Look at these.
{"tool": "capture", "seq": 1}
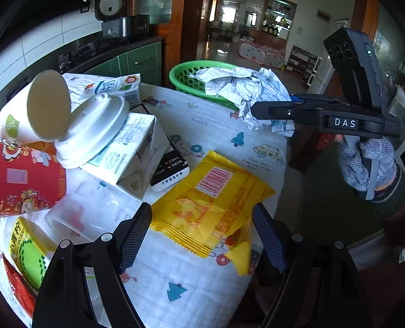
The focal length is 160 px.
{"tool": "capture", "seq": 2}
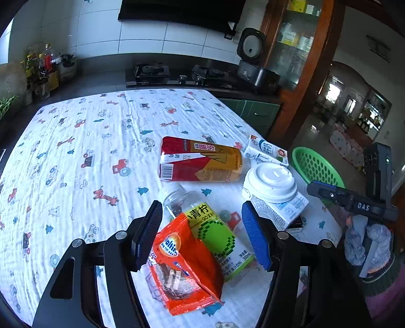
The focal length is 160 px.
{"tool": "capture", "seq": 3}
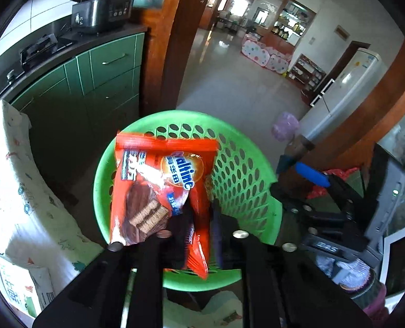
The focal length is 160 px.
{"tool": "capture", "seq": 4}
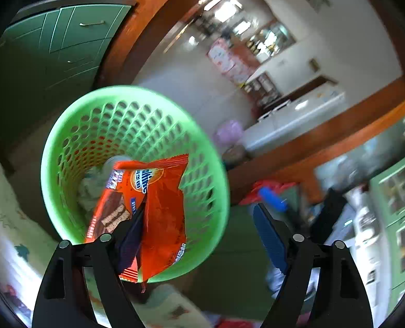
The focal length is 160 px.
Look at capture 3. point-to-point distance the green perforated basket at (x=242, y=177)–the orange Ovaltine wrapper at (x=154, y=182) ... 8.9 inches
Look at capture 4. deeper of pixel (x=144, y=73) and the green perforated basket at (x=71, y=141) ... Pixel (x=144, y=73)
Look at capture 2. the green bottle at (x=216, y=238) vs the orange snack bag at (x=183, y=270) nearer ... The orange snack bag
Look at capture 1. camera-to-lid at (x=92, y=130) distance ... 4.1 inches
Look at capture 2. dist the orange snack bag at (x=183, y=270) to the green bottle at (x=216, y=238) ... 2.2 inches
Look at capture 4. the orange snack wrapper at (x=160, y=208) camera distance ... 4.2 inches
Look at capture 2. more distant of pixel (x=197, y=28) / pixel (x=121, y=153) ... Pixel (x=197, y=28)
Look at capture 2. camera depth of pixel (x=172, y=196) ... 8.4 inches
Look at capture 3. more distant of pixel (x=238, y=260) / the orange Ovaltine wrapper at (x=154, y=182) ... The orange Ovaltine wrapper at (x=154, y=182)
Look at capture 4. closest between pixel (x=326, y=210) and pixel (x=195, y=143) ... Pixel (x=326, y=210)
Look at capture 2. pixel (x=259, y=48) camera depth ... 39.7 inches
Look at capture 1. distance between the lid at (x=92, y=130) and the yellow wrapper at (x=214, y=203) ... 4.5 inches
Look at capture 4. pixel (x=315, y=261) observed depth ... 2.1 inches
